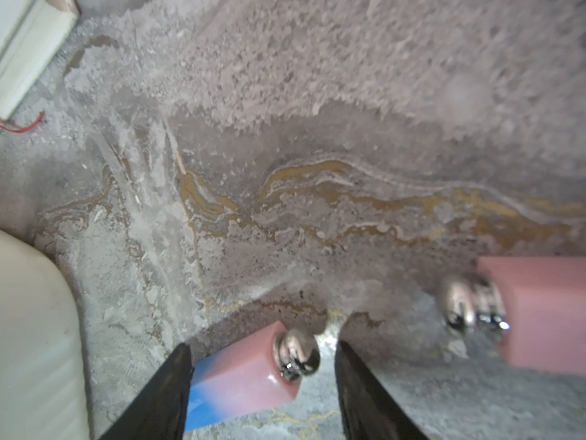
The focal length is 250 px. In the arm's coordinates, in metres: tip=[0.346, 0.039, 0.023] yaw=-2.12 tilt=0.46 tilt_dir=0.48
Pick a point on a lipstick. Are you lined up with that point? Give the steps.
Lipstick: pixel (249, 373)
Spot straight below the gripper: (266, 357)
Error right in the image ≈ -0.003 m
Error up in the image ≈ -0.002 m
Image right, in the arm's axes = (cos(yaw), sin(yaw)) = (cos(-2.12), sin(-2.12)) = (-0.522, -0.853)
Image up, in the arm's axes = (-sin(yaw), cos(yaw)) = (0.853, -0.522)
Move = error right * image right + error up * image up = -0.003 * (-0.522, -0.853) + (-0.002) * (0.853, -0.522) = (0.000, 0.004) m
New position = tip + move = (0.346, 0.039) + (0.000, 0.004) = (0.346, 0.043) m
Length of the move = sqrt(0.000^2 + 0.004^2) = 0.004 m
Lined up (within 0.02 m)? 0.004 < 0.02, so yes
